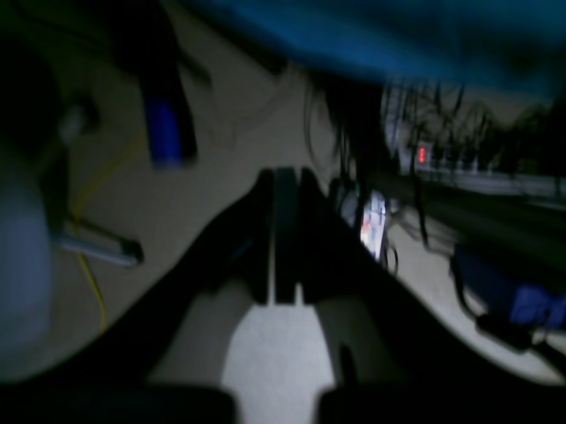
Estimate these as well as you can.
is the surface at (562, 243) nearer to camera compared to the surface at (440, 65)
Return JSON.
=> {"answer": false}
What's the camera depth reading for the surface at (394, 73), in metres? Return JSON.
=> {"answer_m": 0.184}
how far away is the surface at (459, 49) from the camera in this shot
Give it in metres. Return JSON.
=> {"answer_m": 0.172}
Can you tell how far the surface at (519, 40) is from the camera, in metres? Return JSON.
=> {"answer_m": 0.166}
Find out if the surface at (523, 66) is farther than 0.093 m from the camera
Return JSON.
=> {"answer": true}
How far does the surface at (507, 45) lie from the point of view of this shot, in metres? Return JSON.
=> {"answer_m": 0.168}
